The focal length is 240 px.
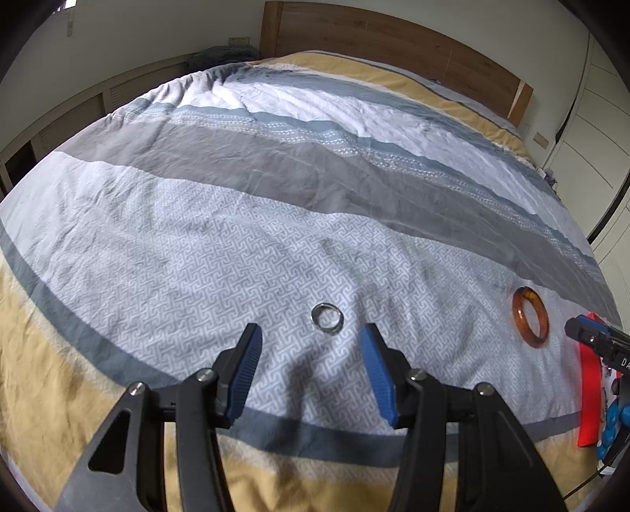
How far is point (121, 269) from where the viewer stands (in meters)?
0.153

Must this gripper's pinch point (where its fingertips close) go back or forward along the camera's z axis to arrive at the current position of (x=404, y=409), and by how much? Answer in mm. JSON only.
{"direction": "back", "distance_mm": 65}

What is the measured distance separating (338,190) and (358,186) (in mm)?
29

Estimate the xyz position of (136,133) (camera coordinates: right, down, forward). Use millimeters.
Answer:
(-309, -232, 294)

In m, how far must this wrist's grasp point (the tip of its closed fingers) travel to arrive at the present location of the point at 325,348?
0.025

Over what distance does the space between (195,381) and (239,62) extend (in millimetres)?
1229

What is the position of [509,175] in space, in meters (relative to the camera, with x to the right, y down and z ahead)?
(0.593, -0.269, 0.505)

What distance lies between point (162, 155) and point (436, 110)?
1058mm

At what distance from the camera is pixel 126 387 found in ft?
0.340

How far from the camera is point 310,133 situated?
1.149 ft

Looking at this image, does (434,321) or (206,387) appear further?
(434,321)

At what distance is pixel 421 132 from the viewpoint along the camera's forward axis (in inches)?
19.61

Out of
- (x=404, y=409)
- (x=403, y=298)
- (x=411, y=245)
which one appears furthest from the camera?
(x=411, y=245)

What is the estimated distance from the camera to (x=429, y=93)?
864 mm

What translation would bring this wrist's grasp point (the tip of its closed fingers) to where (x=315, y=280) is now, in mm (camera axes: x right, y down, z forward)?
(3, -24, 45)

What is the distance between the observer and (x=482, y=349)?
0.157 metres

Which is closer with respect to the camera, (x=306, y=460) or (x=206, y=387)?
(x=206, y=387)

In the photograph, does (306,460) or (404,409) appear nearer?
(404,409)

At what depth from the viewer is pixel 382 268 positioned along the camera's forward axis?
19.1 centimetres

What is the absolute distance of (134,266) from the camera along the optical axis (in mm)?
158

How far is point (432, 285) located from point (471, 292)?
1.96 inches

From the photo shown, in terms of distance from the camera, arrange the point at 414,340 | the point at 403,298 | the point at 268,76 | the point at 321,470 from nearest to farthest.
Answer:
1. the point at 321,470
2. the point at 414,340
3. the point at 403,298
4. the point at 268,76

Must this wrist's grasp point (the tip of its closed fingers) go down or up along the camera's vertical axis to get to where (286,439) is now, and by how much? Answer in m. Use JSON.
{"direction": "down", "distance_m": 0.065}

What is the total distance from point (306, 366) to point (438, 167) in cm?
39.9

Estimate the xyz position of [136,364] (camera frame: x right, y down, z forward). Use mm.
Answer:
(-112, 64, 115)

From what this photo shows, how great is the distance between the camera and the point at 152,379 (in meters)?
0.113

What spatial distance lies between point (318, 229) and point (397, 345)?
0.116 metres
